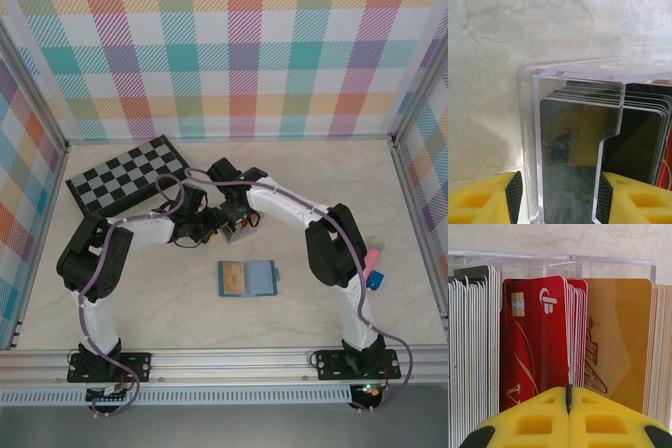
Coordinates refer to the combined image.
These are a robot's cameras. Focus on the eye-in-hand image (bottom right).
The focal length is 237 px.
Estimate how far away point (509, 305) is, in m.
0.110
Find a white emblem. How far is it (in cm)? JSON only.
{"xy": [547, 300], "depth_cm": 9.6}
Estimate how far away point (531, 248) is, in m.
0.151
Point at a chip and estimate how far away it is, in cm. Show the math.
Position in the image: (518, 304)
Endpoints: (517, 293), (518, 316)
Size in pixels = sqrt((518 - 517)^2 + (316 - 293)^2) = 23 px
Actual size: about 1.1 cm
Distance = focal length * actual size / size in pixels = 237 * 1.1 / 23 = 11.3 cm
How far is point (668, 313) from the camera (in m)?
0.090
